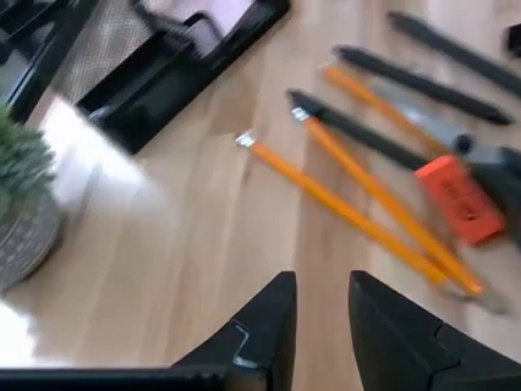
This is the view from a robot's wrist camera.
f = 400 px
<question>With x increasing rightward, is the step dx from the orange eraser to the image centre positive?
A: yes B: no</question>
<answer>B</answer>
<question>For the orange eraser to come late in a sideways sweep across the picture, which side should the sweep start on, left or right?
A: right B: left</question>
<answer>B</answer>
